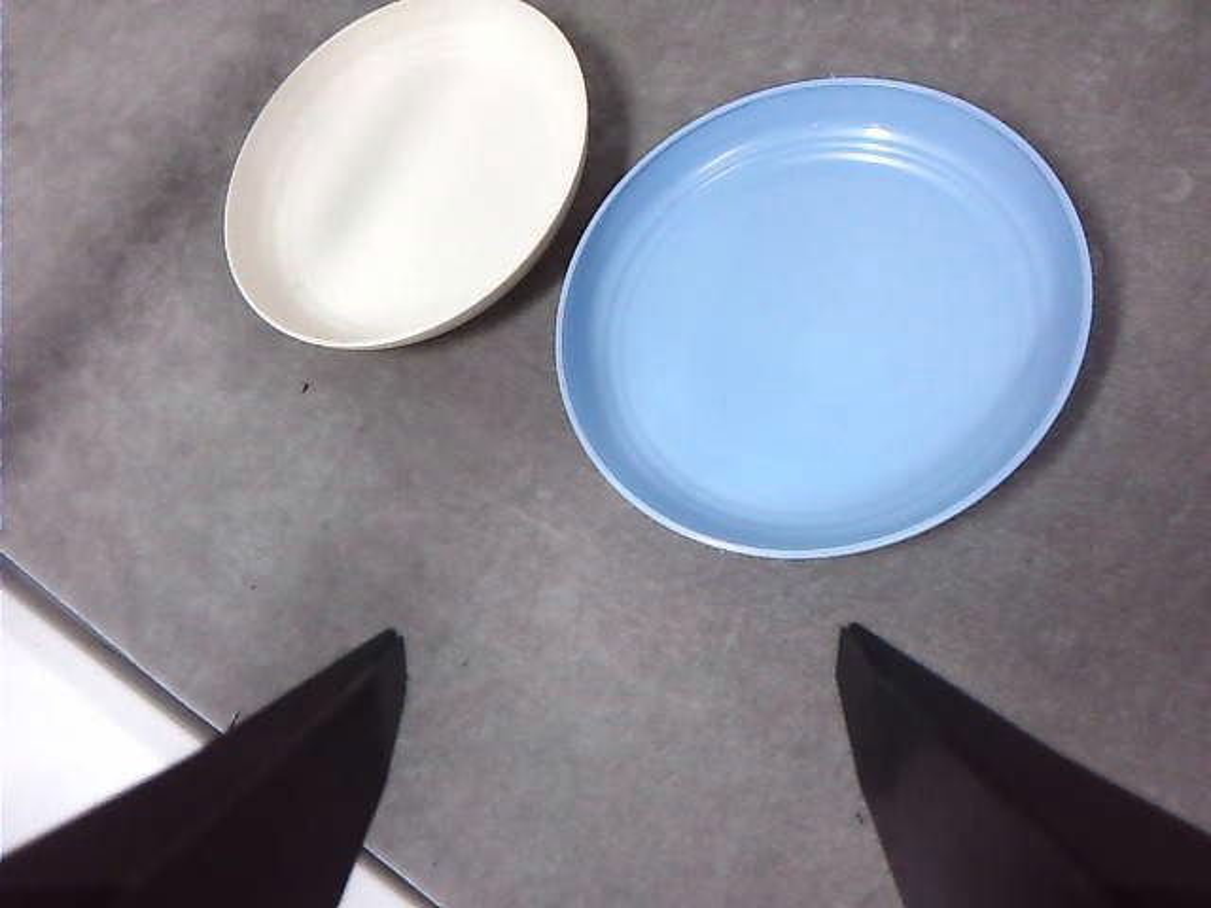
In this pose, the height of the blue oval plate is 2.6 cm.
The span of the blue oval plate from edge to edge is 19.6 cm.
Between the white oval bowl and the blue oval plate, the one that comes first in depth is the blue oval plate.
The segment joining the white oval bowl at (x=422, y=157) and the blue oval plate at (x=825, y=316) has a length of 23.0 cm.
